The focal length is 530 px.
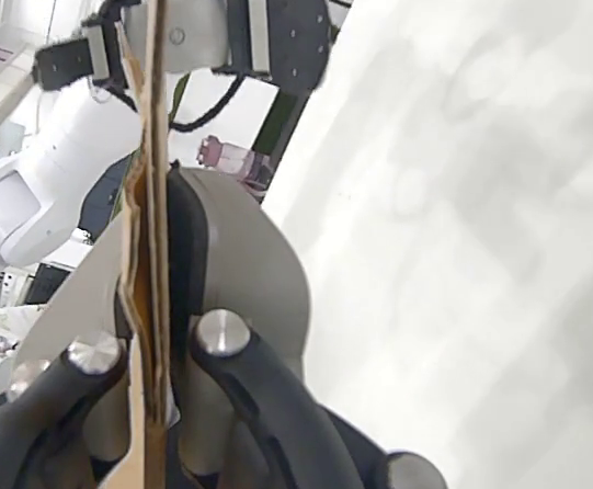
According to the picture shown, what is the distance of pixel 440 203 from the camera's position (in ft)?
1.238

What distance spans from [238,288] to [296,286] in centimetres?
1.2

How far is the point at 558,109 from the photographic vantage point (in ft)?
0.978

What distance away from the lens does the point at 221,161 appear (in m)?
1.205

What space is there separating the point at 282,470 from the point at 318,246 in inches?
18.44

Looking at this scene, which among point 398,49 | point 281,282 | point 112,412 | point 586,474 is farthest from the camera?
point 398,49

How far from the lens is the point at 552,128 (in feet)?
0.982

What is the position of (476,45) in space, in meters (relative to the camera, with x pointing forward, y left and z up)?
(0.375, -0.122, 0.138)

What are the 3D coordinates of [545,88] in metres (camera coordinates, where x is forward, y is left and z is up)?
(0.309, -0.136, 0.087)

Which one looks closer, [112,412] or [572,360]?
[112,412]

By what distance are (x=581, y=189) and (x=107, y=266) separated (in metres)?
0.247

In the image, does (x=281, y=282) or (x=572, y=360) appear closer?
(x=281, y=282)

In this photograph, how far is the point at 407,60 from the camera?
45.9 centimetres

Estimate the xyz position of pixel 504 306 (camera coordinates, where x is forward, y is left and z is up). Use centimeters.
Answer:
(30.4, -10.8, -3.1)

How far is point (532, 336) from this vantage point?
285mm

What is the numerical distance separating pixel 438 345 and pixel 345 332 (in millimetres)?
117

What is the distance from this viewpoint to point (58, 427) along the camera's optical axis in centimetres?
7.7

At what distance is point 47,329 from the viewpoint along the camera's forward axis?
0.091 meters

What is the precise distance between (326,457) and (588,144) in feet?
0.840

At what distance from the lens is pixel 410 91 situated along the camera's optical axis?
44.3 centimetres

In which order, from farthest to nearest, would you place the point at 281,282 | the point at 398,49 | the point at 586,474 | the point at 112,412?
the point at 398,49
the point at 586,474
the point at 281,282
the point at 112,412

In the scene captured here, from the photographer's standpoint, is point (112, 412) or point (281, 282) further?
point (281, 282)

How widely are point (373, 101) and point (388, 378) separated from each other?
0.824 ft
